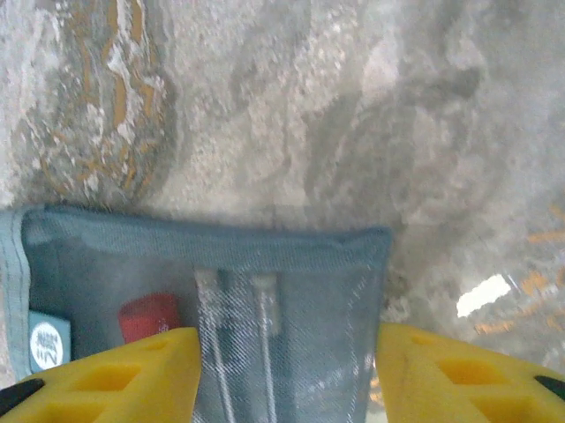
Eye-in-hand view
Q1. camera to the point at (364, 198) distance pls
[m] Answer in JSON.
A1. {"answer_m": 0.093}

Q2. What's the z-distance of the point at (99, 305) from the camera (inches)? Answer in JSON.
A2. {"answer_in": 4.4}

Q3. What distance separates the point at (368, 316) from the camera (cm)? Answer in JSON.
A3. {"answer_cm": 9.7}

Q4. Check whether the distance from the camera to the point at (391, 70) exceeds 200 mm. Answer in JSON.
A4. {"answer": false}

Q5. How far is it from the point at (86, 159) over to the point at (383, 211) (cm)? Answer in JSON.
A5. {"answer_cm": 9.1}

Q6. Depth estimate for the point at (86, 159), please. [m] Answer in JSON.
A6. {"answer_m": 0.106}

